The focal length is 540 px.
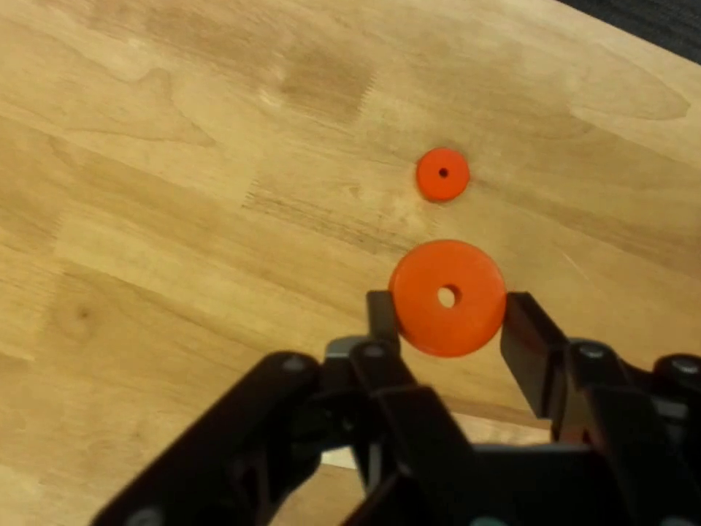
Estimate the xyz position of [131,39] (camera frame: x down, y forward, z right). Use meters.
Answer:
(-0.153, 0.368, -0.149)

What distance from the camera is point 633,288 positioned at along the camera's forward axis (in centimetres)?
40.0

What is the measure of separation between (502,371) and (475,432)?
49 mm

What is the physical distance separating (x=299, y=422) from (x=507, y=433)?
1.069 ft

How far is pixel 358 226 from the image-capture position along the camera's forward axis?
384 mm

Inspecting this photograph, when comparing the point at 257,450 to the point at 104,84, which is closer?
the point at 257,450

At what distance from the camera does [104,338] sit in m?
0.376

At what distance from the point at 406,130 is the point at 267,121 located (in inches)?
3.87

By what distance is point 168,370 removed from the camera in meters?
0.380

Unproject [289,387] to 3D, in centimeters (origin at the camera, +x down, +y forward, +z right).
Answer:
(2.6, 11.0, -1.2)

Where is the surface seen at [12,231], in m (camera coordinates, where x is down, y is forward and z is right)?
(-0.021, 0.368, -0.231)

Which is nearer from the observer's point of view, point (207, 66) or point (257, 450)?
point (257, 450)

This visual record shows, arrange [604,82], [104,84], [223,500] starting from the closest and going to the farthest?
1. [223,500]
2. [104,84]
3. [604,82]

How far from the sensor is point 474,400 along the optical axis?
39.6 centimetres

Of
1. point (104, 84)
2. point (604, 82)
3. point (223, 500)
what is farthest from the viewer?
point (604, 82)

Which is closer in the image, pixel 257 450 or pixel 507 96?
pixel 257 450

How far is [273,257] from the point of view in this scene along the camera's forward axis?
1.250 ft

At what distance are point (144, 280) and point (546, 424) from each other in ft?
1.022

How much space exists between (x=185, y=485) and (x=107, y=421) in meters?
0.337

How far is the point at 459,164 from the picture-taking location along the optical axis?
1.238 feet

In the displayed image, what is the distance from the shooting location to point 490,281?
16.3 centimetres

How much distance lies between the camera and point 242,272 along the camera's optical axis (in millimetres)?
380

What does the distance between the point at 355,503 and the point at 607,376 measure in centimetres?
32.2
